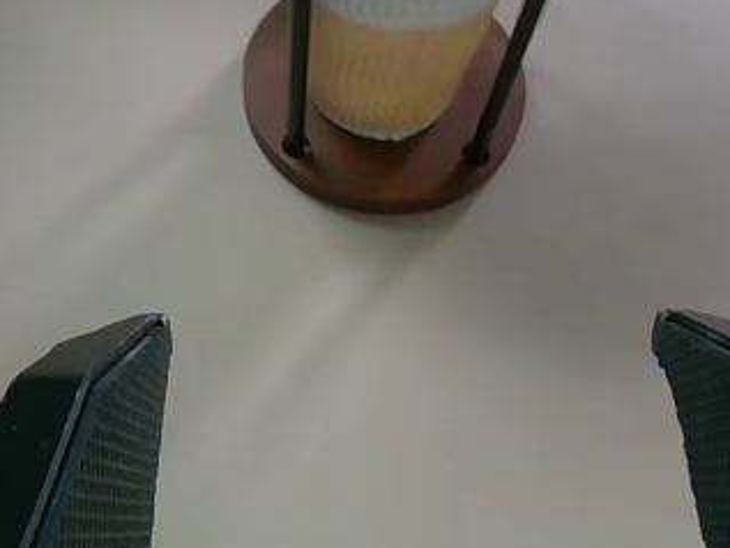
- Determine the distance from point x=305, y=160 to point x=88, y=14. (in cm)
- They're about 11.2 centimetres apart.
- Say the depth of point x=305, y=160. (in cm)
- Somewhere near 30.8 centimetres.
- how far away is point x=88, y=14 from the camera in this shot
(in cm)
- The camera is 34.3 centimetres from point x=88, y=14.
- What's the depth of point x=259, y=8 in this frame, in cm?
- 35.0 centimetres from the camera.
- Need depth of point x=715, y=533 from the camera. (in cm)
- Somewhere near 9.3 centimetres.
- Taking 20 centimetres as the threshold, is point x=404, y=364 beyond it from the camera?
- yes
